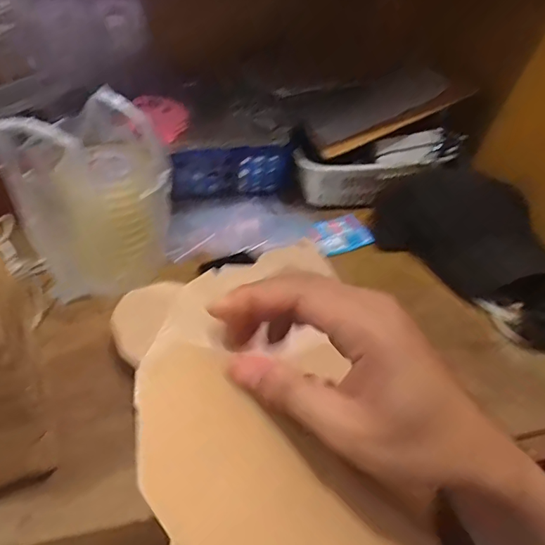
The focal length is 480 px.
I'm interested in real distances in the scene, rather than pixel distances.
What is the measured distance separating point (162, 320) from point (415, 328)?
12.92 inches

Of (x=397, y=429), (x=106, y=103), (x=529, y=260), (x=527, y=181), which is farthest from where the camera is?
(x=529, y=260)

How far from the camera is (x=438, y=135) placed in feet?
2.184

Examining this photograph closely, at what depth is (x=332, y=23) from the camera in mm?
684

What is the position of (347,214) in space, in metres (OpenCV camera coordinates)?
(0.112, -0.086, 0.725)

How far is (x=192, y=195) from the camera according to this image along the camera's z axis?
75.3cm

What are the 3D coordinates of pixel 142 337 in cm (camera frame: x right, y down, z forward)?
(-13.1, 6.6, 48.6)

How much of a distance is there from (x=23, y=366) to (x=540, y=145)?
0.471 meters

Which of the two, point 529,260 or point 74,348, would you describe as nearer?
point 74,348

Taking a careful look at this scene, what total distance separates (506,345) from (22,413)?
486 mm

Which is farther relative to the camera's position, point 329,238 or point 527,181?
point 329,238

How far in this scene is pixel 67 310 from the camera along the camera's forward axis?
55.1 cm

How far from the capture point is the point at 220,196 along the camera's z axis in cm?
76.4

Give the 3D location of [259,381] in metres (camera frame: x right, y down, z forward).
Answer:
(-0.006, 0.052, 0.232)

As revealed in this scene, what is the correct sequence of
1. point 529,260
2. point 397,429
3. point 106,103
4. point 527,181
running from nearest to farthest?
point 397,429 → point 106,103 → point 527,181 → point 529,260

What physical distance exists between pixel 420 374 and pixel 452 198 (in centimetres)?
55.5

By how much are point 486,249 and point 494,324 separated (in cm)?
17.4

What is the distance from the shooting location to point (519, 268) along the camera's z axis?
0.692 metres

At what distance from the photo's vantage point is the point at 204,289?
532 mm

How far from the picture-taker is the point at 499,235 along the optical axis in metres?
0.667

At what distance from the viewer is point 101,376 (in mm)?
452

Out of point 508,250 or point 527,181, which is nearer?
point 527,181

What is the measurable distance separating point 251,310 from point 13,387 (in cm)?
19.4
